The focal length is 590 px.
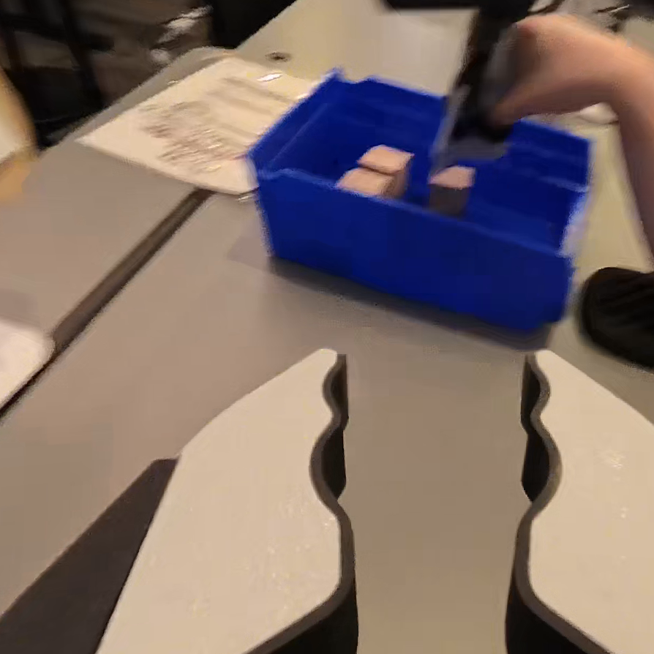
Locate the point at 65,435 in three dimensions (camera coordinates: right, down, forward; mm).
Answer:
(-172, 81, 448)

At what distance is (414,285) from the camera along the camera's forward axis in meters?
0.541

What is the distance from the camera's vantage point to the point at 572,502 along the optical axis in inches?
3.08

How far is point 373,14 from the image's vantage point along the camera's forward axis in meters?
1.149

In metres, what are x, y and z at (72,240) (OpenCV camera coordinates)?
(-0.216, -0.071, 0.604)

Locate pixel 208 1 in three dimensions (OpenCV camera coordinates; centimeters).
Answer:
(-19.0, -58.7, 123.6)

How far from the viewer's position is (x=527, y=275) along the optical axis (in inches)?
18.68

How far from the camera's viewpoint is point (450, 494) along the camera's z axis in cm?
40.7

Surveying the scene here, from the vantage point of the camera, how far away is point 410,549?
378 millimetres

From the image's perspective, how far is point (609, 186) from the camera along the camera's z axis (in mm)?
727

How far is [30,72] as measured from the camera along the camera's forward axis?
2099 millimetres

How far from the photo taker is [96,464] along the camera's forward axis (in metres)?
0.431
